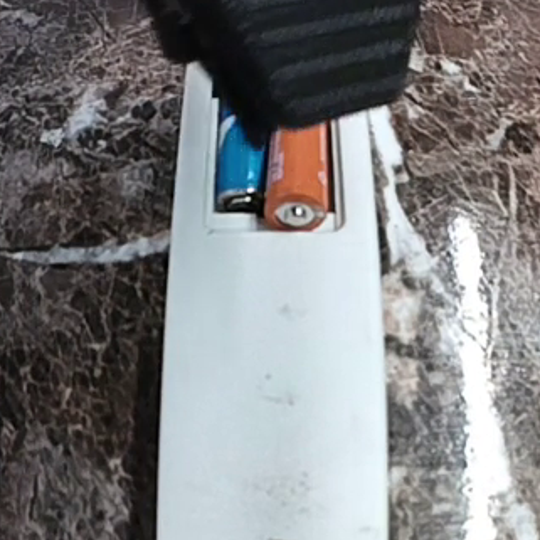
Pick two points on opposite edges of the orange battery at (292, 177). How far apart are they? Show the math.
Physical size ≈ 1.0 cm
Opposite edges: (268, 177), (328, 177)
Size in the image = 328 - 268 = 60 px
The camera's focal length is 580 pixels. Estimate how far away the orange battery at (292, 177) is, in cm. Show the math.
Distance from the camera = focal length * physical size / size in the image = 580 * 1.0 / 60 = 9.7 cm
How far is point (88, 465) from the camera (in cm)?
10.5
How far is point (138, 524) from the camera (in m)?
0.102
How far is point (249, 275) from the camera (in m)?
0.093
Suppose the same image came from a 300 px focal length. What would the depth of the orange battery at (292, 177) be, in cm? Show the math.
Distance from the camera = focal length * physical size / size in the image = 300 * 1.0 / 60 = 5.0 cm
